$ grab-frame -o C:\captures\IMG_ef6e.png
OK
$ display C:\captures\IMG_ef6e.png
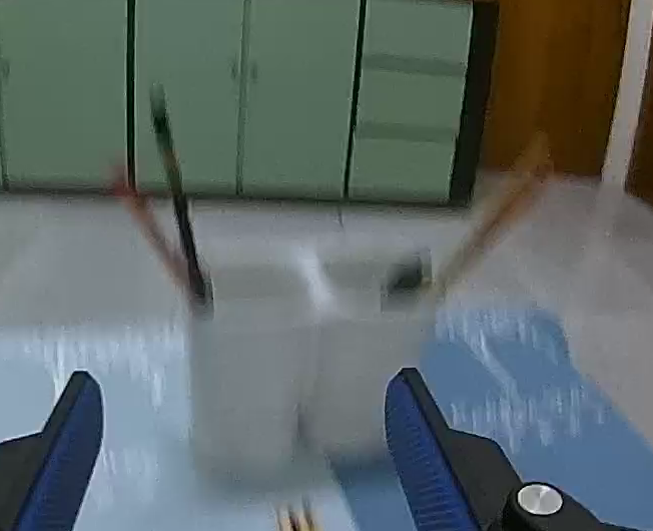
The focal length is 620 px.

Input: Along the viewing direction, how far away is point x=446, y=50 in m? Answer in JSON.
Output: {"value_m": 1.90}
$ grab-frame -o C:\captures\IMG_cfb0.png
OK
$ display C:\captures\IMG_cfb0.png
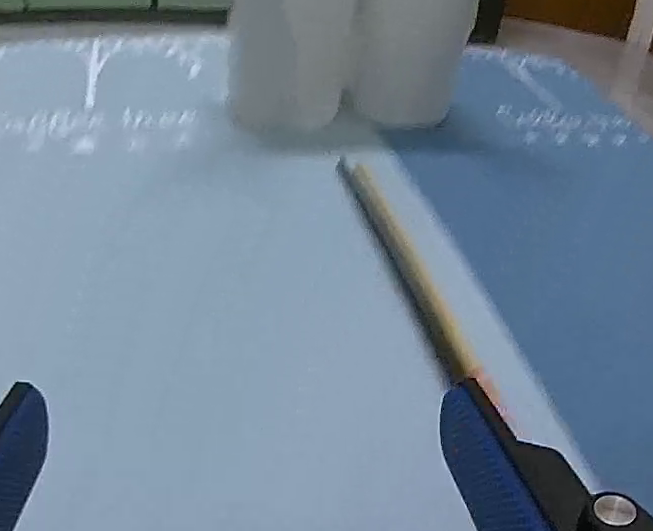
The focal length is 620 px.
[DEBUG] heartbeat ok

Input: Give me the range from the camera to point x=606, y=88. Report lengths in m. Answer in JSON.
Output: {"value_m": 1.99}
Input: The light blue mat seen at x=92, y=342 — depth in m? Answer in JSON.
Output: {"value_m": 0.21}
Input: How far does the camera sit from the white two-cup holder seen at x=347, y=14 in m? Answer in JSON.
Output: {"value_m": 0.32}
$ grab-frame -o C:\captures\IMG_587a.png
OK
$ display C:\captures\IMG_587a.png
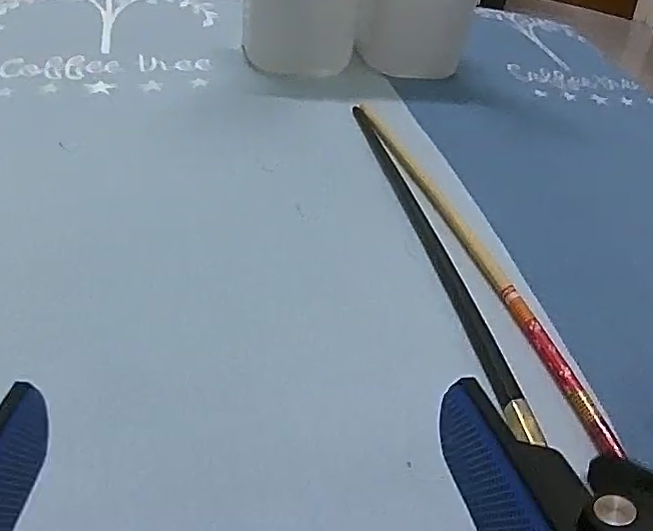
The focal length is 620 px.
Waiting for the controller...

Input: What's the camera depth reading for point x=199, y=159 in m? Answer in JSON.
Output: {"value_m": 0.28}
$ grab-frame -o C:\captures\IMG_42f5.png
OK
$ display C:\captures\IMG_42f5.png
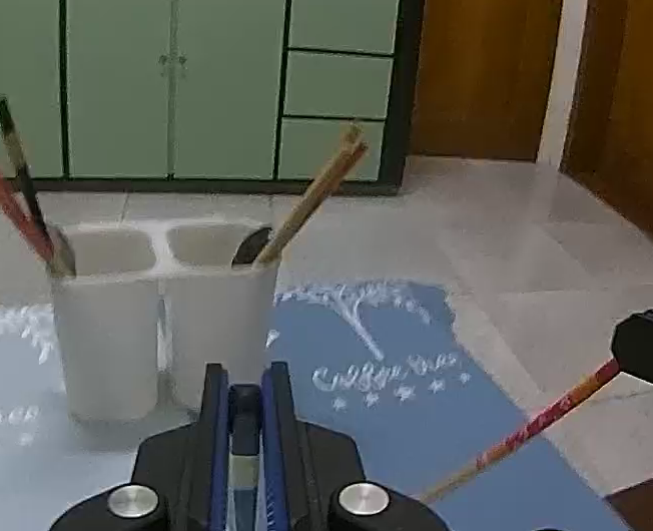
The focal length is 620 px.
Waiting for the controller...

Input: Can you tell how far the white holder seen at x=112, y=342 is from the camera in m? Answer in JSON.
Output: {"value_m": 0.37}
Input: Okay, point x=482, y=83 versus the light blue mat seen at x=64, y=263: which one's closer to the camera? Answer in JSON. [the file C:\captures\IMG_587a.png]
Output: {"value": "light blue mat seen at x=64, y=263"}
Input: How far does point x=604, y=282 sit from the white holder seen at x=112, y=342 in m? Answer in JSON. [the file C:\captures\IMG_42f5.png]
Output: {"value_m": 1.79}
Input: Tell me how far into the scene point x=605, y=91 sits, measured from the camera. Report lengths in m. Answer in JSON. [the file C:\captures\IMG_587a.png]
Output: {"value_m": 0.42}
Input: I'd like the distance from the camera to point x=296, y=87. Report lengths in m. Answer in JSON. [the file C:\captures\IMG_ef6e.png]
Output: {"value_m": 1.91}
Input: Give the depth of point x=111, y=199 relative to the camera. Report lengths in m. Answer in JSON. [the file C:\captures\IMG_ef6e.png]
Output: {"value_m": 2.01}
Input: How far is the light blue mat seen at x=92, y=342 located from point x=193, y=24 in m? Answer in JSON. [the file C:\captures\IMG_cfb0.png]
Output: {"value_m": 1.91}
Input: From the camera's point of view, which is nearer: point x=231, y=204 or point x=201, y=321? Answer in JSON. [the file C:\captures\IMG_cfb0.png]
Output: {"value": "point x=201, y=321"}
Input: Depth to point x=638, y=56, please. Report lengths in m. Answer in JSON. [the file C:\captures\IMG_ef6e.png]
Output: {"value_m": 2.46}
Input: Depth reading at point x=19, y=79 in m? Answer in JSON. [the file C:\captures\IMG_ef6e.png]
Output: {"value_m": 1.77}
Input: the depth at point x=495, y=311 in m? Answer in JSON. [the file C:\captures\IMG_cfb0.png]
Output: {"value_m": 0.26}
